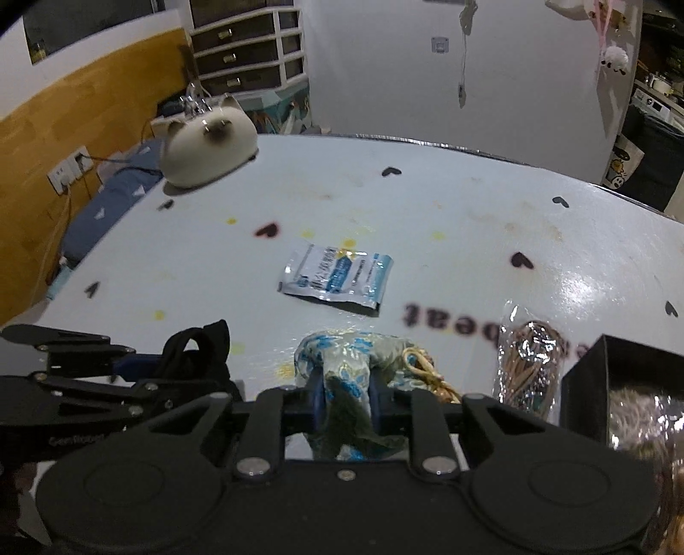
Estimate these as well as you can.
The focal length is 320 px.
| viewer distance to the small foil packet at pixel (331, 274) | 306 mm |
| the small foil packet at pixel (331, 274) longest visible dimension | 105 mm |
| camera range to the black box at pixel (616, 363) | 179 mm |
